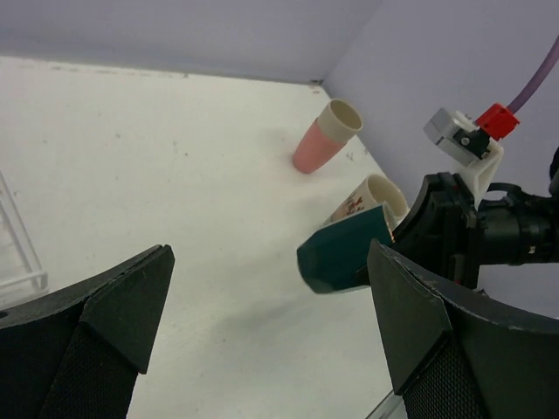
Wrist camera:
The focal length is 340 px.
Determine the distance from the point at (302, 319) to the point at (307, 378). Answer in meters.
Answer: 0.084 meters
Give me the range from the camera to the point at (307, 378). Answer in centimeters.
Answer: 47.0 centimeters
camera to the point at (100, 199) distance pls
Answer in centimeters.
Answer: 45.5 centimeters
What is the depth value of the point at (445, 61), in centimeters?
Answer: 80.0 centimeters
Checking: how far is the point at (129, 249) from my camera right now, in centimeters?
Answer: 43.9 centimeters
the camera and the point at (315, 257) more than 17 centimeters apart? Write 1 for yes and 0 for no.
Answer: 1
